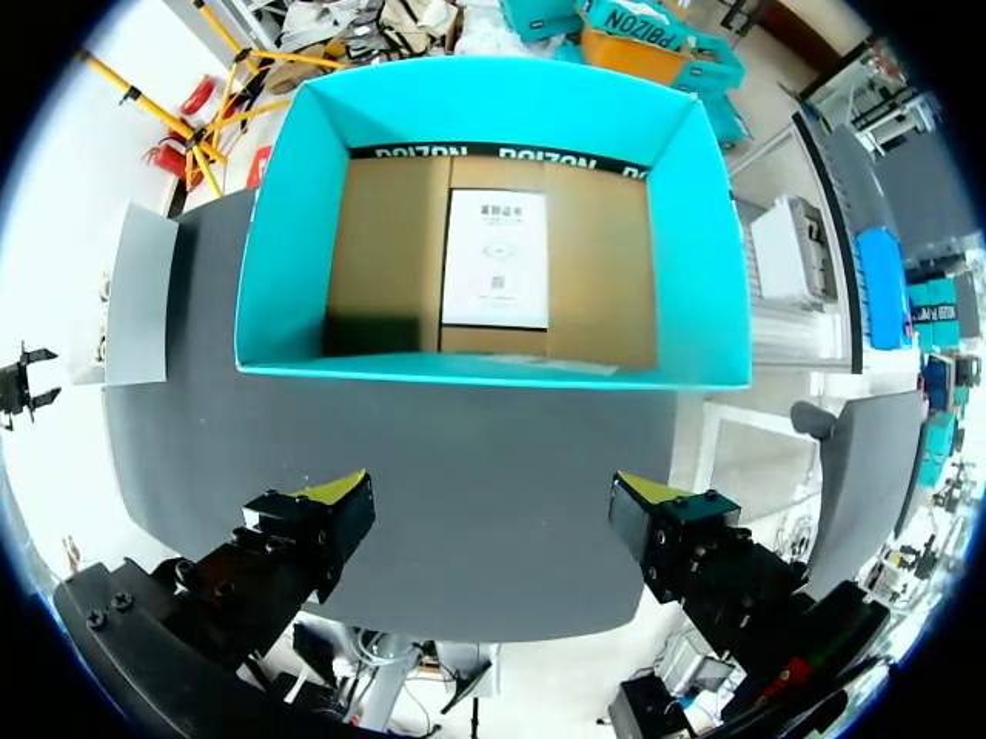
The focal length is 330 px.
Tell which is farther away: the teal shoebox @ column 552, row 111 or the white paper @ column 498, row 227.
white paper
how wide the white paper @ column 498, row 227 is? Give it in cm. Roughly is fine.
11
